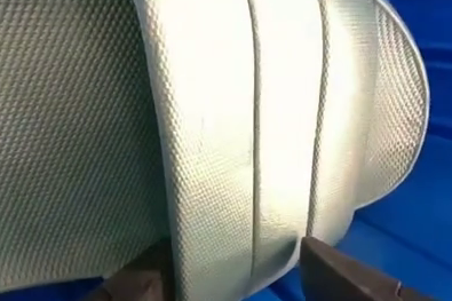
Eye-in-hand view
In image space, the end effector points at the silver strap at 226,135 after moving up.
